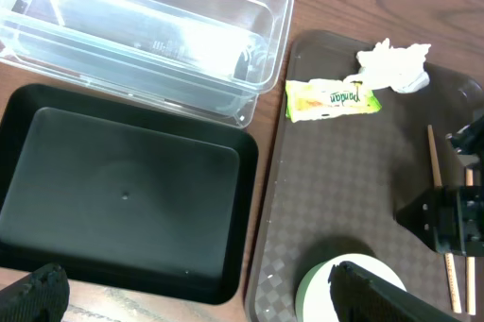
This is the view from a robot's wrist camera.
To push the black tray at pixel (115, 187) out of the shot without it ever being centred, should the camera turn left or right? Answer: right
In the camera image, which side of the tissue at pixel (390, 65), right or left, is the one nearer the gripper? Answer: left
Moving sideways at a steady speed, the black tray at pixel (115, 187) would exit the picture quickest by heading which way, left or right? Answer: left
Measuring x from the photo's centre, increasing to the left, is the tissue at pixel (390, 65)'s horizontal error positive or negative? Answer: negative
